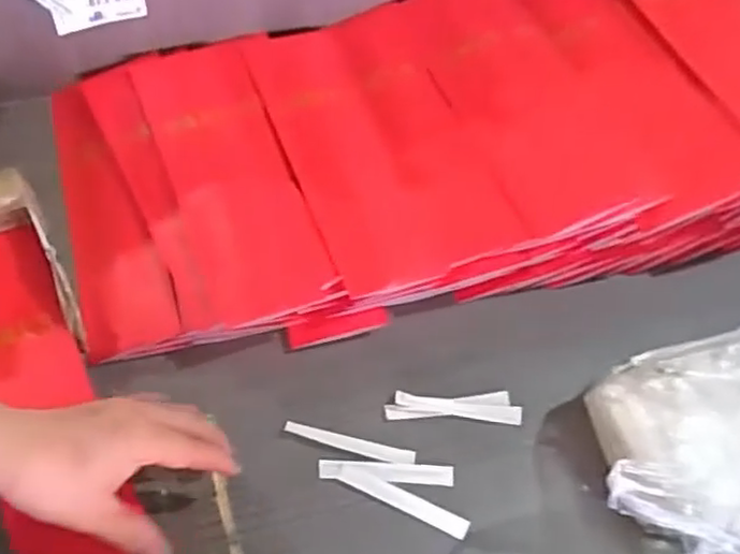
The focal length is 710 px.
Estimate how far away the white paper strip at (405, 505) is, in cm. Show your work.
Edge pixels: (325, 462), (469, 529)
True span ≈ 10.9 cm
Span in the image = √((469 − 325)² + (529 − 462)²) = 159 px
Distance = focal length × true span / span in the image = 710 × 10.9 / 159 = 48.7 cm
